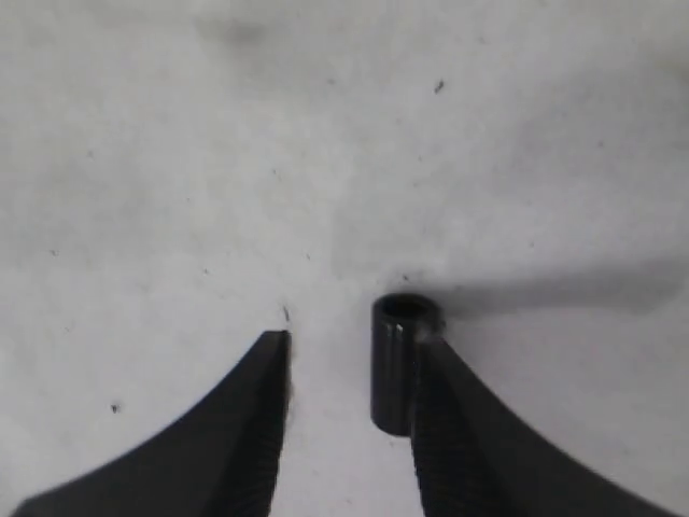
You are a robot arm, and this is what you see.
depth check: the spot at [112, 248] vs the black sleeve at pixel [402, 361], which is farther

The spot at [112, 248] lies farther out.

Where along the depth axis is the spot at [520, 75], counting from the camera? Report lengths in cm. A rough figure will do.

About 11 cm from the camera.

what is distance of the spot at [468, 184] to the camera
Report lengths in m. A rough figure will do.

Depth: 0.13 m.

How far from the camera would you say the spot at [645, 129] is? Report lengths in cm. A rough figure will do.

About 11 cm.

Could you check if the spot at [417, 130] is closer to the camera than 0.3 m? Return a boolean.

true

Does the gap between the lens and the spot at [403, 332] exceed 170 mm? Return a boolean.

false

